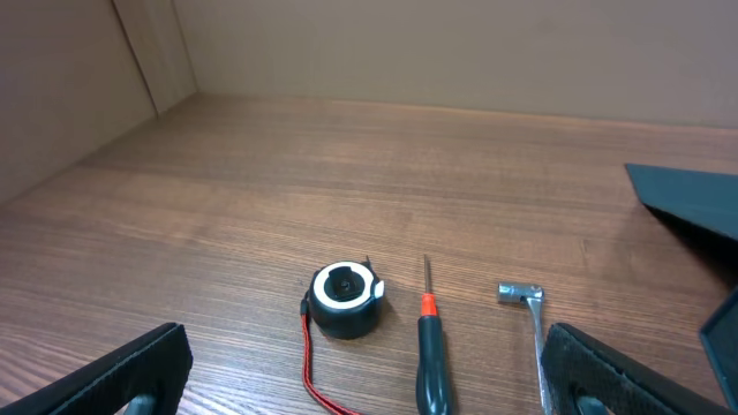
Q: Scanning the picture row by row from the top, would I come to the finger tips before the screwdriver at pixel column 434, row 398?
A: yes
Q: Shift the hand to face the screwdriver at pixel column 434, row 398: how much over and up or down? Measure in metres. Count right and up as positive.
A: 0.038, -0.126
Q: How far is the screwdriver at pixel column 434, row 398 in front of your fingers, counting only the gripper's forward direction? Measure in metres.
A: 0.078
